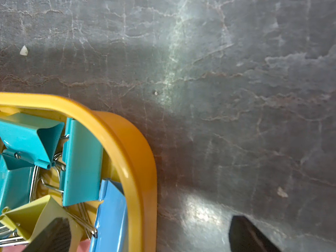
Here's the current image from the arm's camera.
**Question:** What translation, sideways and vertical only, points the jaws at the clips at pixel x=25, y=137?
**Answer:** Left: 3.4 inches / up: 0.3 inches.

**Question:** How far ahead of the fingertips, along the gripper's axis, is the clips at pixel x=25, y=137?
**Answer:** 2.4 inches.

